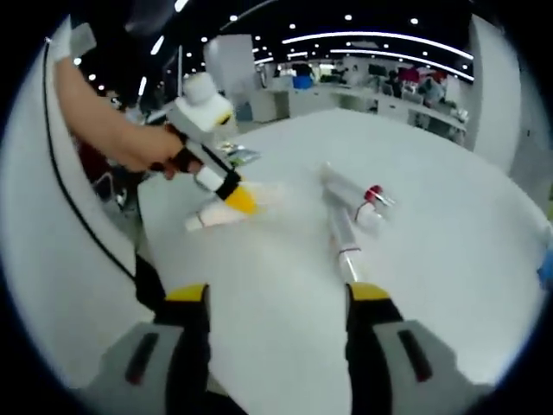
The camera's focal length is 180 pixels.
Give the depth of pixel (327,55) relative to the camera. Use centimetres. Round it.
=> Pixel (327,55) sits about 380 cm away.
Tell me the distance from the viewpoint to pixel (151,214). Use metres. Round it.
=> I'd estimate 0.32 m.
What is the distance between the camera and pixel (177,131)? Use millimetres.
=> Depth: 184 mm.
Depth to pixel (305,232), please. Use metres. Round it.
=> Around 0.25 m.
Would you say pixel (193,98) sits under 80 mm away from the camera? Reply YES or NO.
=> NO.
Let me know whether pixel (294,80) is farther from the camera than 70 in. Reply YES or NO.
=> YES.
